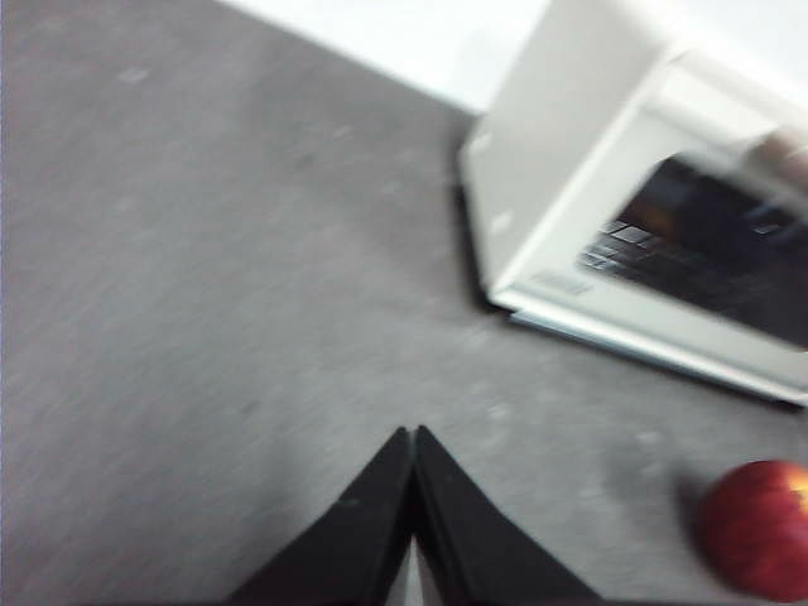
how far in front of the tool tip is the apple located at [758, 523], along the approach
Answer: about 15.0 cm
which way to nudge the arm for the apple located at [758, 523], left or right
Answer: right
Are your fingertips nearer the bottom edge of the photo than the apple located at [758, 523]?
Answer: no
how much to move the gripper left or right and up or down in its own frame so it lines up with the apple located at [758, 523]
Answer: 18.9 cm right, 15.4 cm down
